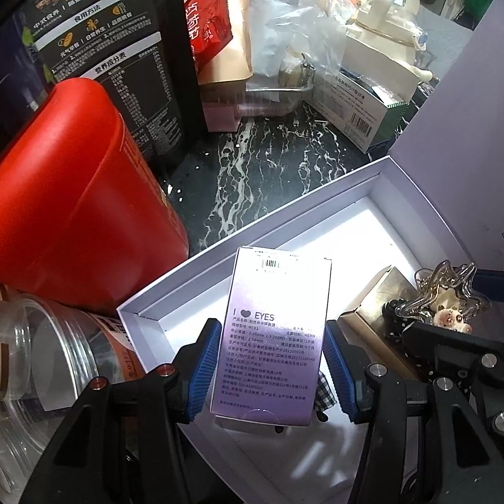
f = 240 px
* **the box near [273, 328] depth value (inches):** 4.3
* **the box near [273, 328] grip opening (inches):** 1.9
